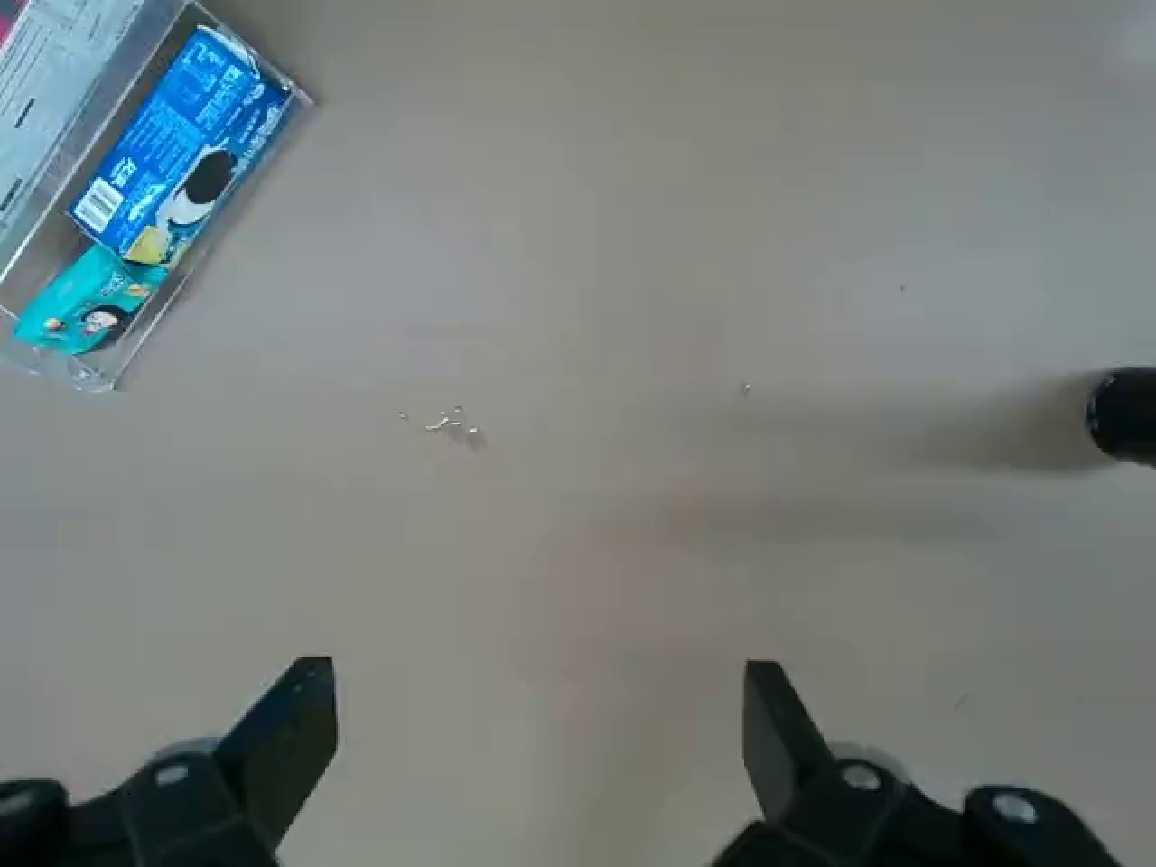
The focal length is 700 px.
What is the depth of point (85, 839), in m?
0.093
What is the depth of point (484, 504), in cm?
63.8
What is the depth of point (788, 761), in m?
0.106
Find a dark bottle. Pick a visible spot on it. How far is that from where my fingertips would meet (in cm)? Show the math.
Where the fingertips would meet: pixel (543, 671), depth ~ 15.6 cm
Dark bottle: pixel (1122, 407), depth ~ 59.3 cm
Ahead = object depth - fingertip depth = 59.3 - 15.6 = 43.7 cm
Right of the fingertips ~ 47.1 cm
Down from the fingertips ~ -8.2 cm
Total distance = sqrt(ahead**2 + right**2 + down**2) = sqrt(43.7**2 + 47.1**2 + (-8.2)**2) = 64.8 cm
